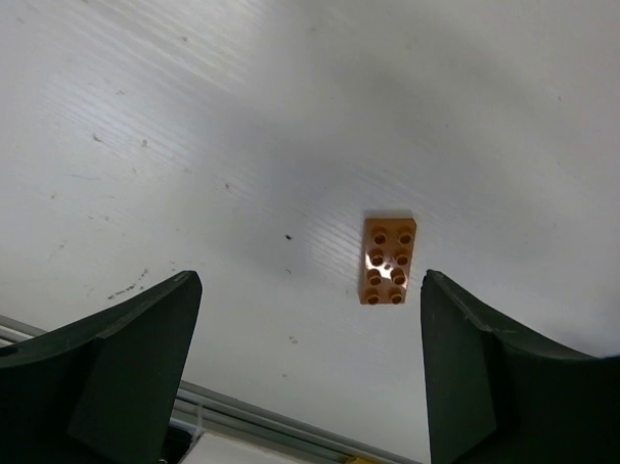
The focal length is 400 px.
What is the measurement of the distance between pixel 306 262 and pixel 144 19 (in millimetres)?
164

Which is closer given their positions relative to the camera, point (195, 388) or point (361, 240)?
point (361, 240)

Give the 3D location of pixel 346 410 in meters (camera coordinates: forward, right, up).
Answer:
(0.349, 0.032, -0.157)

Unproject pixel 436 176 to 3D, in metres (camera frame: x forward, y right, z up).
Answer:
(0.243, 0.076, 0.034)

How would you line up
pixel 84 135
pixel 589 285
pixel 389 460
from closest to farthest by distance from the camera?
pixel 84 135 < pixel 589 285 < pixel 389 460

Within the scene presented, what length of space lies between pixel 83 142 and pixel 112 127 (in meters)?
0.020

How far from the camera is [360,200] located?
0.249 m

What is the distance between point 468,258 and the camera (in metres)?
0.274

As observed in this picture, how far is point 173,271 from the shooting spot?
27.0 centimetres

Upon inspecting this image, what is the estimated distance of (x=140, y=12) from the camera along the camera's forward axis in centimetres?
19.5

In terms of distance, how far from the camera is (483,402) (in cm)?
8.2

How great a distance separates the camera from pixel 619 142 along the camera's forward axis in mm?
237

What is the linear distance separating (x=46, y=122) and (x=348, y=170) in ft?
0.555

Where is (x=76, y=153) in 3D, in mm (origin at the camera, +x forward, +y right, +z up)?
(228, -133, 44)

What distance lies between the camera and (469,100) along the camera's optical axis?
0.222 m

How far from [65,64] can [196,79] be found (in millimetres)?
66

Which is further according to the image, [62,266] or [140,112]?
[62,266]

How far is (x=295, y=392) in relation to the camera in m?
0.335

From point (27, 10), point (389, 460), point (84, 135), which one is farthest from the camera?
point (389, 460)

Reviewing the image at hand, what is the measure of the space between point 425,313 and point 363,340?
0.596 ft

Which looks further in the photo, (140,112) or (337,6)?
(140,112)

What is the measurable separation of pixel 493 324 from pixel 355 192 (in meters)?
0.160

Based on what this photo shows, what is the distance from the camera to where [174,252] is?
0.262 meters
